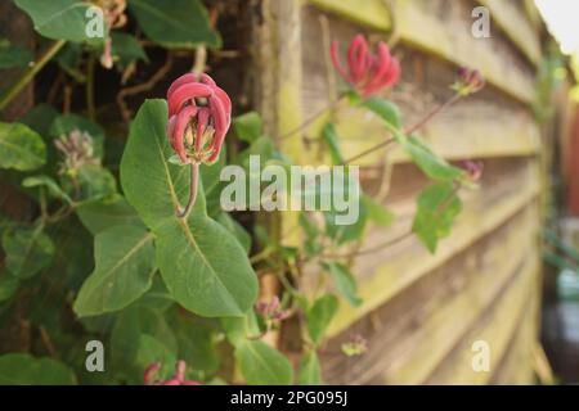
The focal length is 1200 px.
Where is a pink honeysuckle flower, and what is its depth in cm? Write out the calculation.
Location: (197, 118)
Edge pixels: (196, 75), (200, 162)
Size in pixels = sqrt((200 - 196)**2 + (162 - 75)**2) = 87 px
Actual size ~ 3.6 cm
Depth = focal length * actual size / size in pixels = 1200 * 3.6 / 87 = 49.7 cm
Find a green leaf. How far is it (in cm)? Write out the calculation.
Location: (178, 239)
Edge pixels: (134, 121), (229, 314)
Size in pixels = sqrt((229 - 134)**2 + (314 - 121)**2) = 215 px
Actual size ~ 9.5 cm
Depth = focal length * actual size / size in pixels = 1200 * 9.5 / 215 = 53.0 cm
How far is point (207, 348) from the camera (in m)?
0.664
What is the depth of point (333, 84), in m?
0.758
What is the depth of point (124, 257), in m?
0.573
